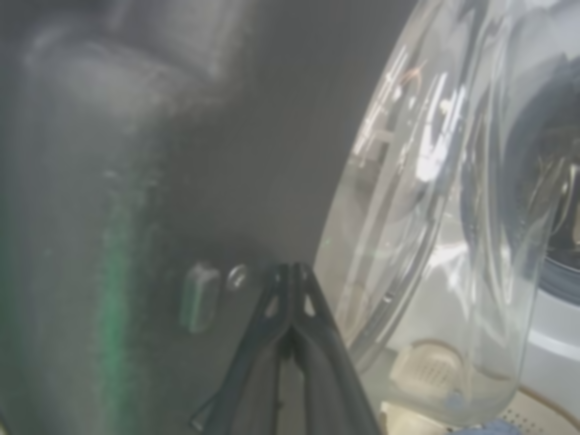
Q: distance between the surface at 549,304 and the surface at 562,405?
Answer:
165mm
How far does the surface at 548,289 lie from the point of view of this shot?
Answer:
437mm
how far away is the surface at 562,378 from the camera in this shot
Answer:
450mm
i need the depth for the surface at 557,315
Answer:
441mm
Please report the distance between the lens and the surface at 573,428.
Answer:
438mm
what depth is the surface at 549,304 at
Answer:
442mm
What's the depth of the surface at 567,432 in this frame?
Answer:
444mm
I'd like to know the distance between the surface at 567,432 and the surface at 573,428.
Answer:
11mm
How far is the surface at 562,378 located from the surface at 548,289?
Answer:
137mm
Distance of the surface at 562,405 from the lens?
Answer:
464mm
